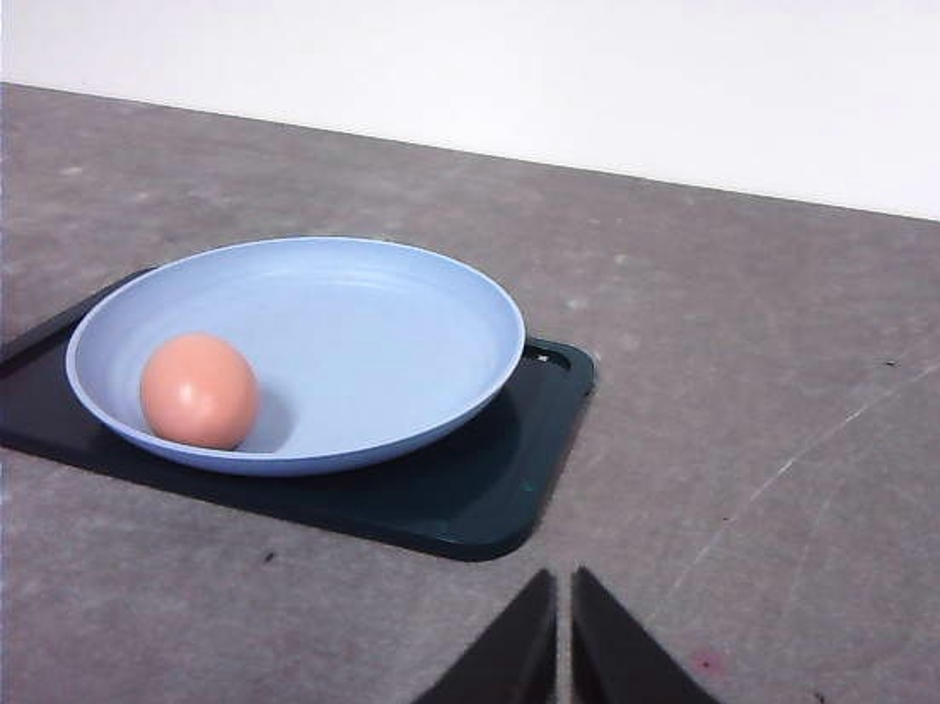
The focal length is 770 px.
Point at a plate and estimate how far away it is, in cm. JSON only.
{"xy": [377, 345], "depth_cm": 39.2}
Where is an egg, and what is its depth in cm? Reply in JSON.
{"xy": [198, 384], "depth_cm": 29.5}
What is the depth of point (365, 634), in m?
0.256
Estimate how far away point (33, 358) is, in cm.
36.4
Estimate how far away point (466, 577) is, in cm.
28.0
